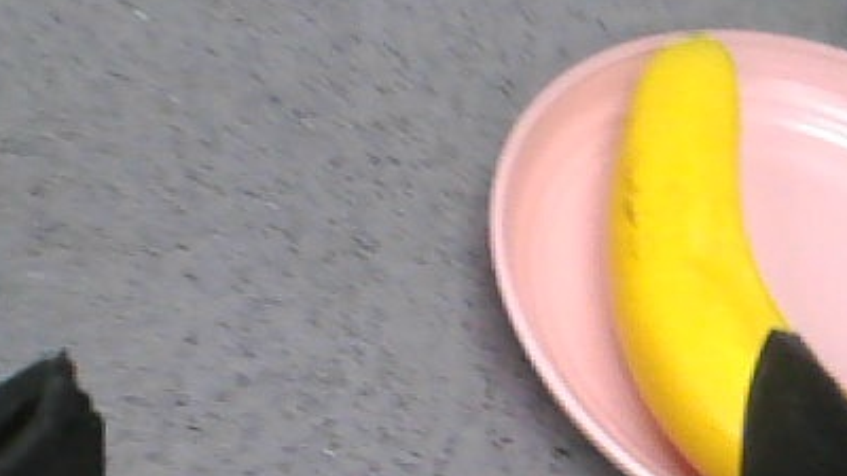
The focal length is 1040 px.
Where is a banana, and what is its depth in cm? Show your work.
Pixel: (693, 303)
Edge pixels: (613, 291), (753, 261)
Size in pixels = sqrt((753 - 613)^2 + (291 - 261)^2) = 143 px
True size ≈ 3.8 cm
Depth = focal length * true size / size in pixels = 1040 * 3.8 / 143 = 27.6 cm
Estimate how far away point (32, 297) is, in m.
0.29
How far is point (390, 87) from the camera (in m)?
0.36
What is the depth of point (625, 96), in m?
0.34
